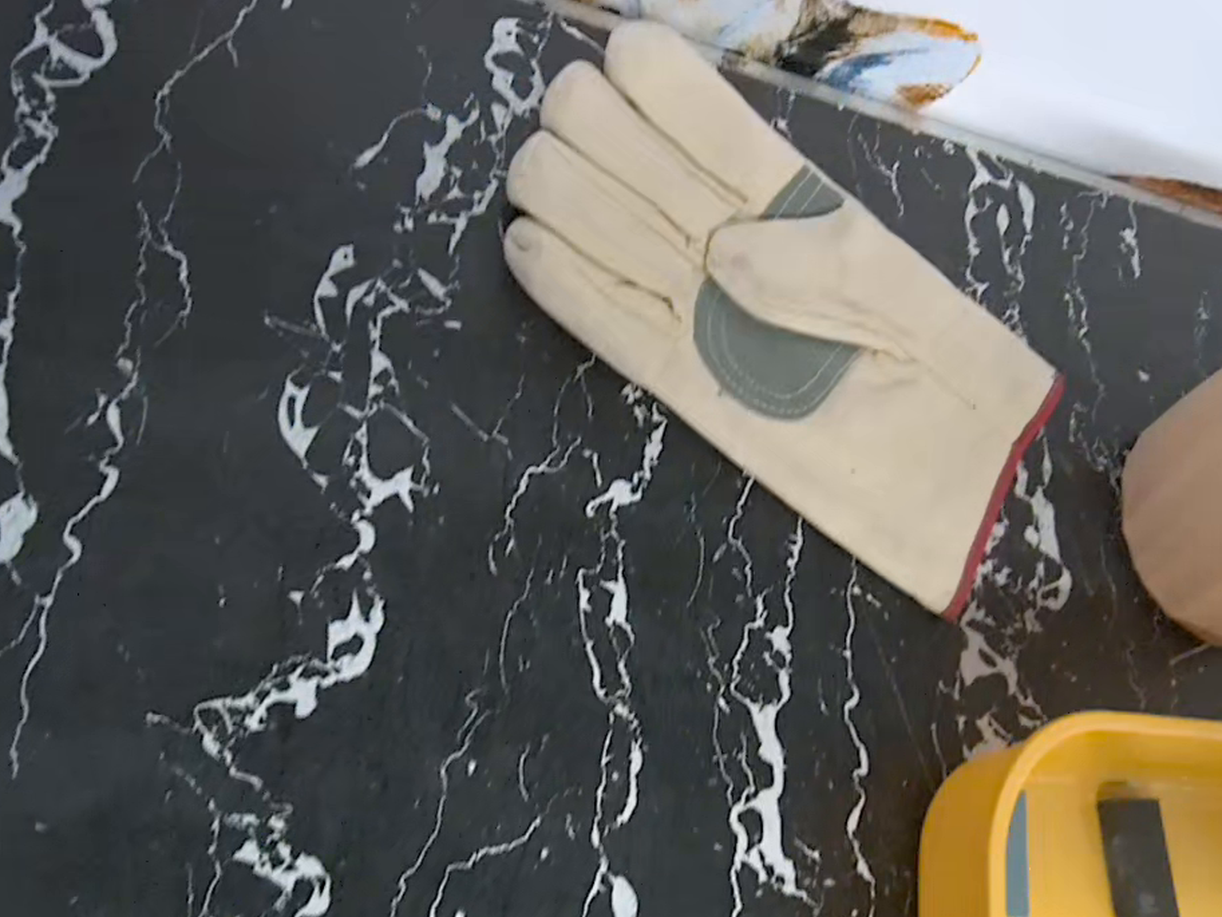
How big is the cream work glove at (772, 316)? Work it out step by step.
Actual span ~ 24.2 cm
Opposite edges: (542, 111), (995, 514)
Span in pixels = sqrt((995 - 542)**2 + (514 - 111)**2) = 606 px
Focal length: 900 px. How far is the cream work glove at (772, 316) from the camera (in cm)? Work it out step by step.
Distance from the camera = focal length * actual span / span in pixels = 900 * 24.2 / 606 = 35.9 cm
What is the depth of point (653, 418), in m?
0.352
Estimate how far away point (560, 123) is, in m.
0.358
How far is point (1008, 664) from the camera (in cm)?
37.4
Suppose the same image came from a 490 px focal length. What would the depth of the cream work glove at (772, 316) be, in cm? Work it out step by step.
Distance from the camera = focal length * actual span / span in pixels = 490 * 24.2 / 606 = 19.6 cm
